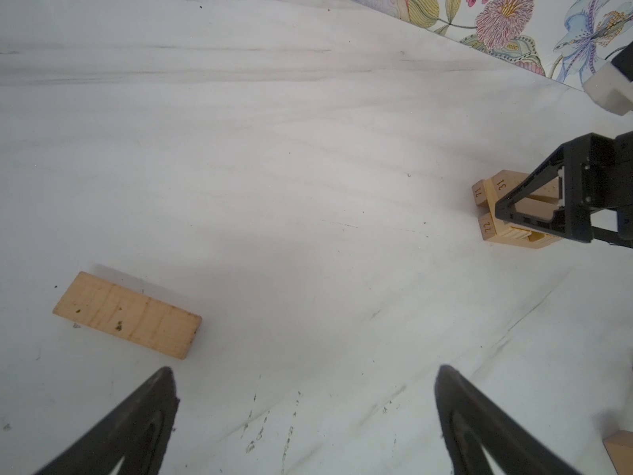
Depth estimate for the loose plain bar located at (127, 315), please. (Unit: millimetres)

around 155mm

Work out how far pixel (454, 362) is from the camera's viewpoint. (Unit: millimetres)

around 225mm

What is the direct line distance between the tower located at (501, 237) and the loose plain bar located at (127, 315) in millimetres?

around 327mm

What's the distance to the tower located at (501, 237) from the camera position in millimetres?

around 278mm

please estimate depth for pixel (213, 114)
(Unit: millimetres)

around 241mm

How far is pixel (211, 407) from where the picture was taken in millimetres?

around 163mm

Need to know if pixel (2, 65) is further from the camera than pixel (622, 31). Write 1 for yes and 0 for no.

0

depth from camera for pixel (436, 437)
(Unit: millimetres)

around 199mm

